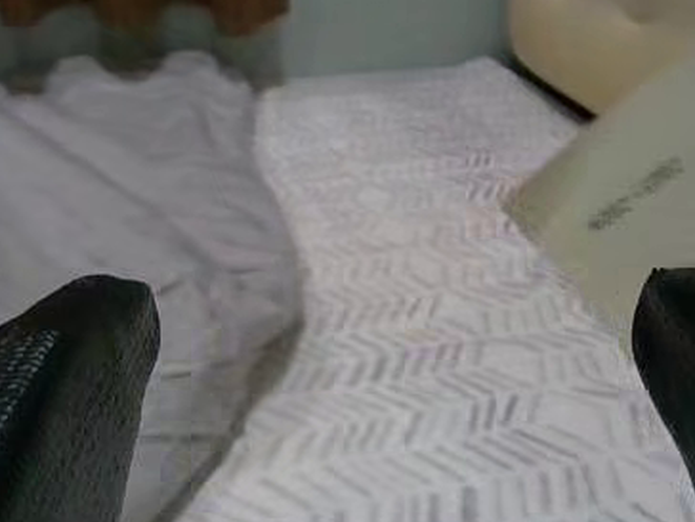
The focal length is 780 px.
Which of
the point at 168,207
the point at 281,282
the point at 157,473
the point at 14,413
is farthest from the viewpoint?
the point at 168,207

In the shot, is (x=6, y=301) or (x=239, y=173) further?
(x=239, y=173)

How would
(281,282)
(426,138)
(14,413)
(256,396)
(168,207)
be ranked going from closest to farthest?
(14,413) < (256,396) < (281,282) < (168,207) < (426,138)

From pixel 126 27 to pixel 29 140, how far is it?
0.190 m

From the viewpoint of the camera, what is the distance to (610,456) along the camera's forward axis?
0.499m

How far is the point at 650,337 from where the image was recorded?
98mm

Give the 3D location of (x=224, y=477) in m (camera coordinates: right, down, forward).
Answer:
(-0.076, 0.132, 0.480)

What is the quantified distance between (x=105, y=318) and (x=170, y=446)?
0.380 m

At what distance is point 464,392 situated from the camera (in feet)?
1.799

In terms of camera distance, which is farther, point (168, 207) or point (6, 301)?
point (168, 207)

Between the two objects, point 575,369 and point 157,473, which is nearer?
point 157,473

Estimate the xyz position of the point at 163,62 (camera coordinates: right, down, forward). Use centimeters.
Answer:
(-23.8, -25.7, 99.7)

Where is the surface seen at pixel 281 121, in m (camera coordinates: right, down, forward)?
(-0.082, -0.172, 0.955)

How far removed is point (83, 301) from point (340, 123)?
0.880 m

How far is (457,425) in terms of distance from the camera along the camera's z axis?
52.2 cm

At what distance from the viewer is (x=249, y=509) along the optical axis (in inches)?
18.13

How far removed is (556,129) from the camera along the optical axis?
0.937 metres

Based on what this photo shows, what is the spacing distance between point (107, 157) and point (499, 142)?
1.438 ft

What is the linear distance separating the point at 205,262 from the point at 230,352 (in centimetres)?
15.2

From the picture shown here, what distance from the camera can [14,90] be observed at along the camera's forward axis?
95.2 centimetres

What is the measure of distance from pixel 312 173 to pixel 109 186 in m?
0.213

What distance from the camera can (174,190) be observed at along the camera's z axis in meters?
0.753

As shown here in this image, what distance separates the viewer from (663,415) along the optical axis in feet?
0.325
